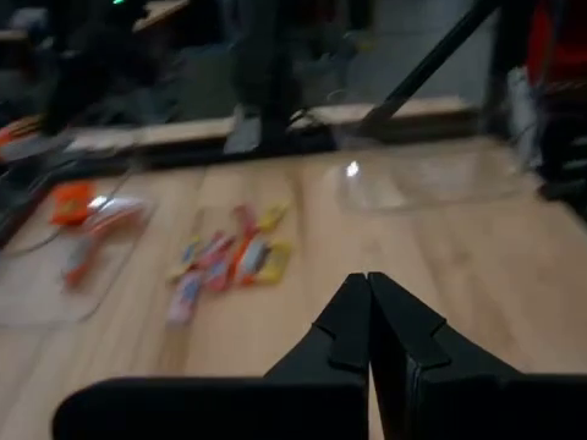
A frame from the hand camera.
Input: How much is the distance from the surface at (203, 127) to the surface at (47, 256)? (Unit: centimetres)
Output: 35.5
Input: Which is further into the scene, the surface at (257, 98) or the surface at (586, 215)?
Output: surface at (257, 98)
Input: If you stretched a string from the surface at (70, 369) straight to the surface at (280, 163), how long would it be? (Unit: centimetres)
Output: 39.1
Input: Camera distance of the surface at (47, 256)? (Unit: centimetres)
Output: 51.1
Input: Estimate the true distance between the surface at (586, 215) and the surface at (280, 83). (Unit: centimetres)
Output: 44.5
